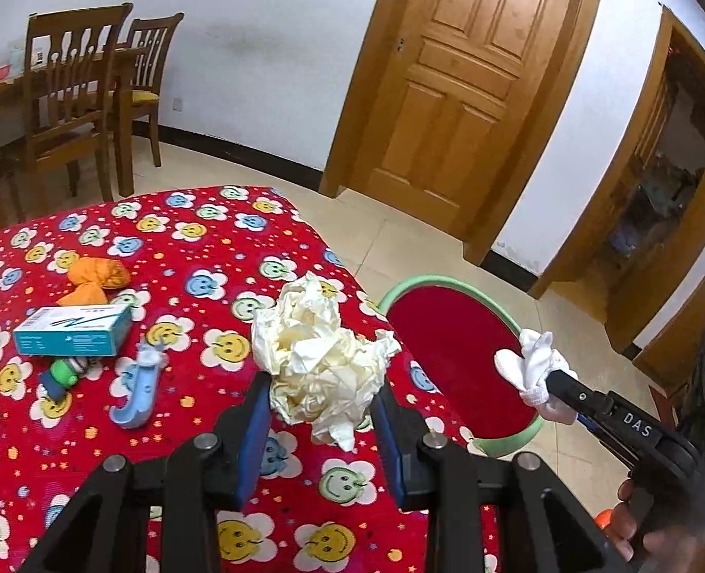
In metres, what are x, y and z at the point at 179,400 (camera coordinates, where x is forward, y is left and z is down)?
(0.177, 0.113, 0.075)

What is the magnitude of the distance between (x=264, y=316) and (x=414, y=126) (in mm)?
1739

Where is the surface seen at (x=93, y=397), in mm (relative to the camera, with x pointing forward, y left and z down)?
(151, 173, 74)

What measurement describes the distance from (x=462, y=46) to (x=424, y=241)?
111.6cm

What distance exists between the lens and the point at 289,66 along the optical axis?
134.5cm

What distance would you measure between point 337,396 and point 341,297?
0.207 m

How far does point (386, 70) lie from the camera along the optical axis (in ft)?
4.641

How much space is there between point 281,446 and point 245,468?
12.8 centimetres

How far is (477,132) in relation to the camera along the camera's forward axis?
1.472m

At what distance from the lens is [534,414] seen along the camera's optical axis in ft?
1.009

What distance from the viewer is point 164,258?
0.267m

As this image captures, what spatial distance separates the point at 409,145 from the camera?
1.632 meters

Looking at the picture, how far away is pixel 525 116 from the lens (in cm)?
132.3

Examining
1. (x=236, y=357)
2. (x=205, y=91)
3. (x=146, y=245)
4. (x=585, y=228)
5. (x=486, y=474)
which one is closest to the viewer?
(x=486, y=474)

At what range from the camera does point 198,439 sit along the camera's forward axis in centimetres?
6.8

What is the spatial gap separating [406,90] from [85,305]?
173.7cm

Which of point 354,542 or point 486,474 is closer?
point 486,474

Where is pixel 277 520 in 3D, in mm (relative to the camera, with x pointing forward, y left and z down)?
(142, 40, 134)

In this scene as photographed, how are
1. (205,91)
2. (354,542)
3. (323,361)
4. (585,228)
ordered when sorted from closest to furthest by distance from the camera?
1. (323,361)
2. (354,542)
3. (585,228)
4. (205,91)

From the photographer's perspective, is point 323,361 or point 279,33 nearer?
point 323,361

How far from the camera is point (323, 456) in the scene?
0.183 metres

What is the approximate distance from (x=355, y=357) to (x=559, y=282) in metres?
2.360

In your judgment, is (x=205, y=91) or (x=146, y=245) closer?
(x=146, y=245)
